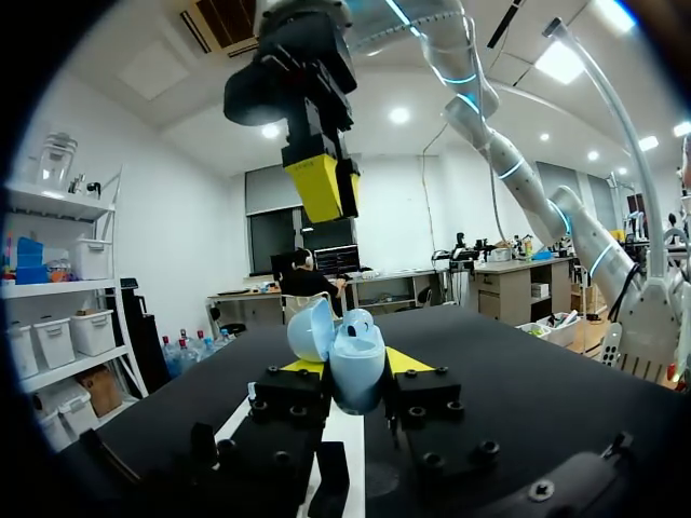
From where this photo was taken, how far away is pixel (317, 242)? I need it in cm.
About 297.8 centimetres
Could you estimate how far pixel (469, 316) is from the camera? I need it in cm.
About 53.3 centimetres
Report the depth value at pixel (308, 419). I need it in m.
About 0.062 metres
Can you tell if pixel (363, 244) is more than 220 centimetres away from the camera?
Yep
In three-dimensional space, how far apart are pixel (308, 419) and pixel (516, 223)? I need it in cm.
About 348.5 centimetres
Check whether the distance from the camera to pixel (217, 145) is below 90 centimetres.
Nope
